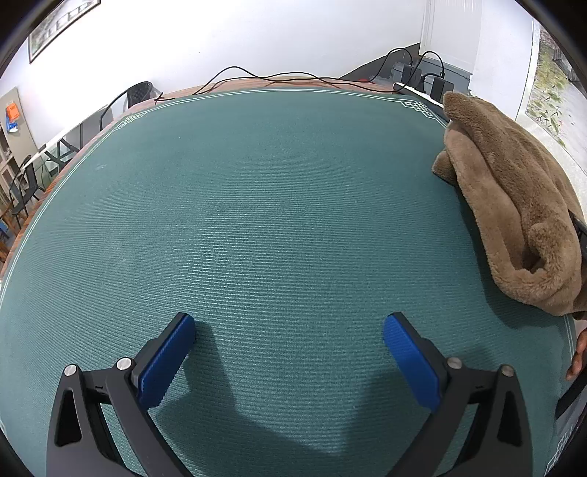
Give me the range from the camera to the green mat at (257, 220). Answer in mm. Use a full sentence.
The depth of the green mat at (257, 220) is 152 millimetres.
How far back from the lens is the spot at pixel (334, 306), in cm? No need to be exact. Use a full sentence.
The spot at pixel (334, 306) lies at roughly 12 centimetres from the camera.
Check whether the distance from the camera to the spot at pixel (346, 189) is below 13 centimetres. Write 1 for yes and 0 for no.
0
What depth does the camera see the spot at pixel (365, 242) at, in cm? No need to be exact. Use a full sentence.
Seen from the camera, the spot at pixel (365, 242) lies at a depth of 14 centimetres.
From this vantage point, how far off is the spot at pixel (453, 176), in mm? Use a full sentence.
The depth of the spot at pixel (453, 176) is 181 millimetres.
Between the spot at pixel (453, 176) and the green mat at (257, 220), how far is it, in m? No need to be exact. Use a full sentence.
Measured in 3D, the distance from the green mat at (257, 220) to the spot at pixel (453, 176) is 0.20 metres.
